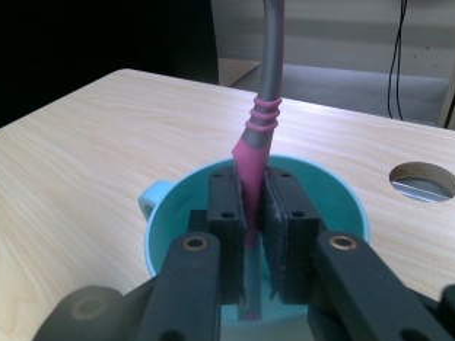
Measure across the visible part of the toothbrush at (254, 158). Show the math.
Real span ~ 1.1 cm
Opposite edges: (233, 157), (268, 160)
Apparent span = sqrt((268 - 233)**2 + (160 - 157)**2) = 35 px
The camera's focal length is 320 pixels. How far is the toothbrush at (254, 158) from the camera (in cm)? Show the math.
Distance from the camera = focal length * real span / apparent span = 320 * 1.1 / 35 = 10.1 cm
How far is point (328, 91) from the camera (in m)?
1.72
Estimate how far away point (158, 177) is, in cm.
32.8
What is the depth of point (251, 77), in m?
2.05
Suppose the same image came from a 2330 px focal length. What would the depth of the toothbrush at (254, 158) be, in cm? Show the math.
Distance from the camera = focal length * real span / apparent span = 2330 * 1.1 / 35 = 73.2 cm
